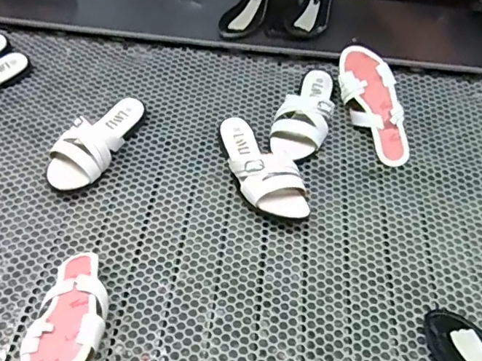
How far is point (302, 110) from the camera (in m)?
0.893
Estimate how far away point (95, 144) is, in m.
0.824
